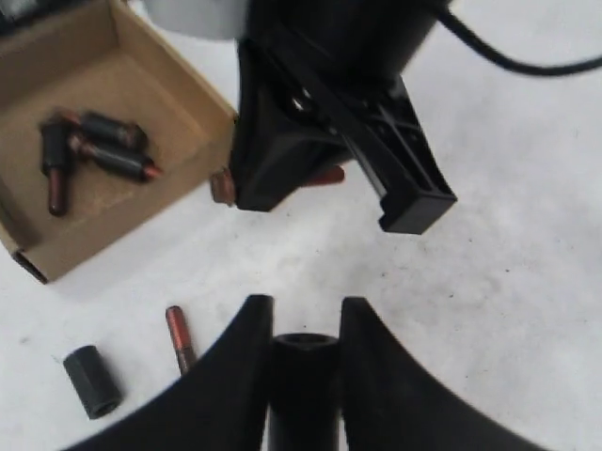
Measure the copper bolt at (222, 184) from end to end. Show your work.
Actual span ≈ 1.6 cm
Edge pixels: (220, 171), (225, 203)
Span in the image = √((225 − 220)² + (203 − 171)²) = 32 px
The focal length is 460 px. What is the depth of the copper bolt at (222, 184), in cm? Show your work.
Depth = focal length × actual span / span in the image = 460 × 1.6 / 32 = 23.0 cm
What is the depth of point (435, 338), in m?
0.274
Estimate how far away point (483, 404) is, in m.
0.256
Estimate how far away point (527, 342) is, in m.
0.274
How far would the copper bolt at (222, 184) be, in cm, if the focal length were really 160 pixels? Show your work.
Depth = focal length × actual span / span in the image = 160 × 1.6 / 32 = 8.0 cm
